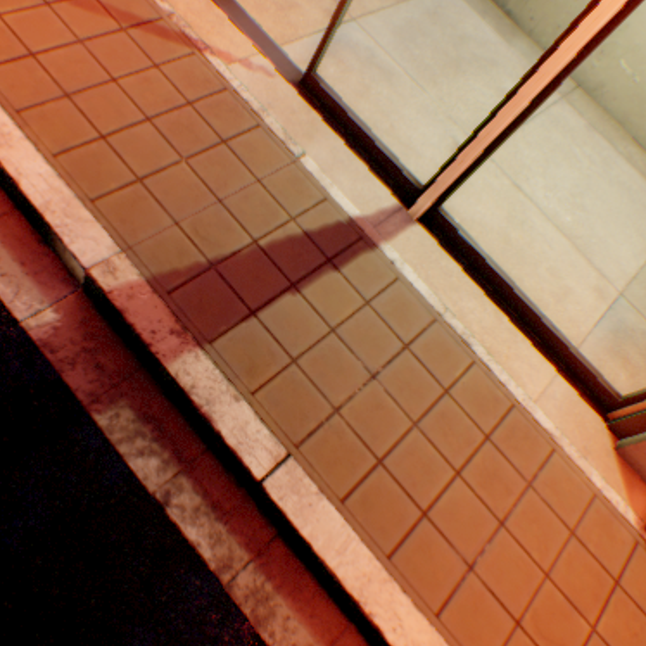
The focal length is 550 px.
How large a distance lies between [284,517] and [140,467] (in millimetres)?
737

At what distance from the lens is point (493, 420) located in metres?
3.43

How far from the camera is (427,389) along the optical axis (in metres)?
3.32

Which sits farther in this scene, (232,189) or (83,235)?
(232,189)

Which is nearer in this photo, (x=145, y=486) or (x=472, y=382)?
(x=145, y=486)

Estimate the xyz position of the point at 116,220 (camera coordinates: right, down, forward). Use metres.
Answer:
(-1.13, -0.56, 2.91)

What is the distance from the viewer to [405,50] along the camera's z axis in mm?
4831

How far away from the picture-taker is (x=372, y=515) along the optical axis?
9.20 ft

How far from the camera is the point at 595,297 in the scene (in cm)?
438

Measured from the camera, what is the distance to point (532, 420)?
357 cm

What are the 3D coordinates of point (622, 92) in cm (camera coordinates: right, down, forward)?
(267, -209, 558)

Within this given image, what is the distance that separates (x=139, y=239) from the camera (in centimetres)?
292

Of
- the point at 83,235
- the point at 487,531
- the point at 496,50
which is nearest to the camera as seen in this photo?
the point at 83,235

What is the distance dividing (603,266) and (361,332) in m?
2.35

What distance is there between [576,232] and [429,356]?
2.00 m

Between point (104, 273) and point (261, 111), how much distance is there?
172cm

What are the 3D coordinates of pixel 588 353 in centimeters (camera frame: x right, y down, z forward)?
(177, 22, 407)

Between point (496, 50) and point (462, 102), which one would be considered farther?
point (496, 50)

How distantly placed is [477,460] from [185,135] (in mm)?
2593

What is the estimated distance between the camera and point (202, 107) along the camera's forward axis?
11.7 feet

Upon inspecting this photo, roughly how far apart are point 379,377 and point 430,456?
20.1 inches

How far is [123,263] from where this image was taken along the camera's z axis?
2809mm

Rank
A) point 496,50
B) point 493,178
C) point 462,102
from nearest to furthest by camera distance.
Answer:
1. point 493,178
2. point 462,102
3. point 496,50
